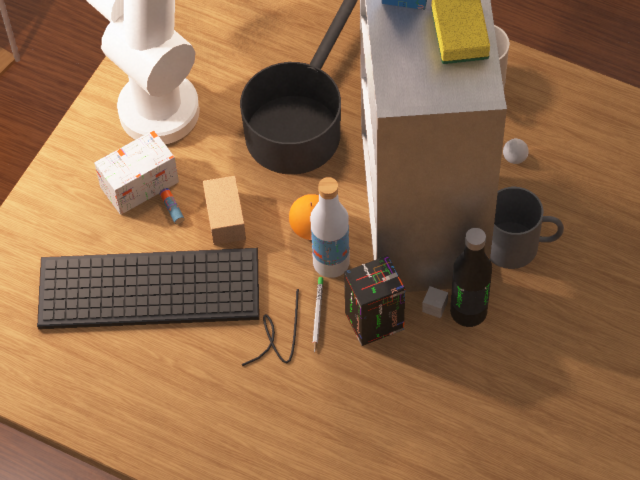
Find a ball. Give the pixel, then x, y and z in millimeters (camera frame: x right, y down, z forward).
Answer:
[515,151], at (328, -148, 2974)

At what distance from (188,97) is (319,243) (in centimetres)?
41.2

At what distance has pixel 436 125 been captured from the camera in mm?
2483

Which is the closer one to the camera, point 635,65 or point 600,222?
point 600,222

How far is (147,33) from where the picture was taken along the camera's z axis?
2839 millimetres

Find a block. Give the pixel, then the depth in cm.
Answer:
(435, 302), 283.6 cm

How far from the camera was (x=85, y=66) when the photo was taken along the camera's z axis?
4.122 metres

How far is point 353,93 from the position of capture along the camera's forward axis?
3.092 m

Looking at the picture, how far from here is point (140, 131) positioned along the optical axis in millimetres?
3021

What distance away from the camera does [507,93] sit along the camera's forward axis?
10.118 ft

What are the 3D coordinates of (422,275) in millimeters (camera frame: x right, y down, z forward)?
(164, 57, 2841)

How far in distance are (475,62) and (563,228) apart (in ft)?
1.508

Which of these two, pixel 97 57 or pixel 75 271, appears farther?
pixel 97 57

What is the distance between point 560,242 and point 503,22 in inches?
52.61

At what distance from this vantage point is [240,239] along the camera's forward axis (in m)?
2.939

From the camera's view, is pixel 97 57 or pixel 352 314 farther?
pixel 97 57

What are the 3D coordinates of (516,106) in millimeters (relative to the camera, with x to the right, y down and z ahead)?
(340, -231, 3069)

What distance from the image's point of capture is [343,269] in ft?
9.494

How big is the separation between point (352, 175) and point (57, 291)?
53.3 cm
